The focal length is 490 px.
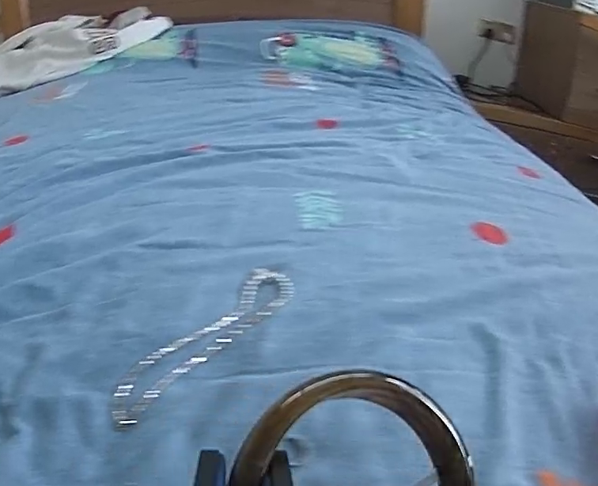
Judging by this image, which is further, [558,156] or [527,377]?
[558,156]

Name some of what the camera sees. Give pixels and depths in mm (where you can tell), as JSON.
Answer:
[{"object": "wooden dresser", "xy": [584, 64], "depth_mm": 1436}, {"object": "dark brown bangle", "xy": [441, 428]}, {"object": "silver chain bracelet", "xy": [204, 347]}, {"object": "bed", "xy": [92, 199], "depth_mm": 523}]

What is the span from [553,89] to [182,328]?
175.1 centimetres

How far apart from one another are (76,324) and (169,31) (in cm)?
123.8

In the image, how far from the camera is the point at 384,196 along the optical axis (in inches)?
23.01

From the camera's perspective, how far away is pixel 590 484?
9.82 inches

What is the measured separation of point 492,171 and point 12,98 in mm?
1096

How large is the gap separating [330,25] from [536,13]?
0.902 m

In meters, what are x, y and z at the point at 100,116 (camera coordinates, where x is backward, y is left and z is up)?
(-0.837, 0.358, 0.248)

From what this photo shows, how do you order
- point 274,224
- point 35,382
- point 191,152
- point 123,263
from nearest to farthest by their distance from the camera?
point 35,382 → point 123,263 → point 274,224 → point 191,152

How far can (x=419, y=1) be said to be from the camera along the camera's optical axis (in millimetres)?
1612

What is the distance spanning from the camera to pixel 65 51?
1192mm

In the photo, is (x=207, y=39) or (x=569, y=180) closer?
(x=207, y=39)

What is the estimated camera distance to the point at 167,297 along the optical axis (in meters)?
0.376

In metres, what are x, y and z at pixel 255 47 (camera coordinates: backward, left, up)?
(-1.279, 0.108, 0.548)

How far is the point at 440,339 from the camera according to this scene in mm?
361

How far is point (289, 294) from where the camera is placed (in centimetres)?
39.1

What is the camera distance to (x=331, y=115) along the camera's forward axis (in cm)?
87.5
